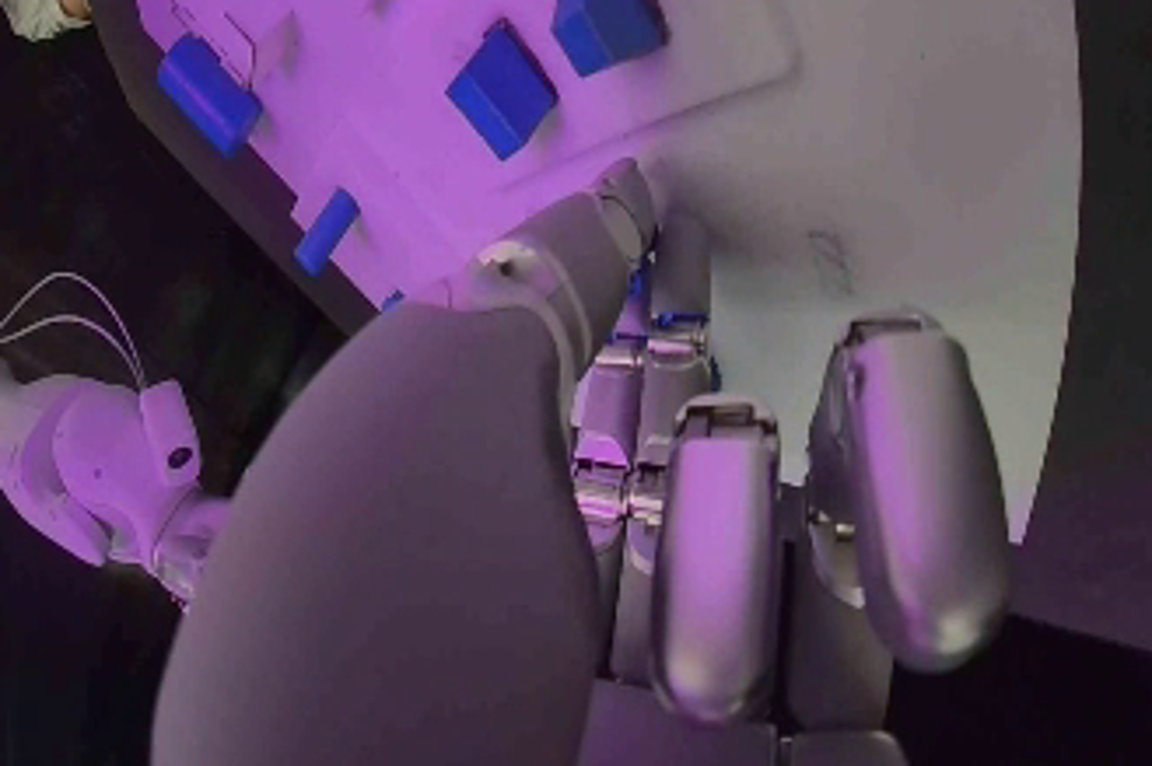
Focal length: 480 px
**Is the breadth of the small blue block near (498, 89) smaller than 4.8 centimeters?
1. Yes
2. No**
1

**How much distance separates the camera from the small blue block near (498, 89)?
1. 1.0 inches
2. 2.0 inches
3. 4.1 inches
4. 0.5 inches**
3

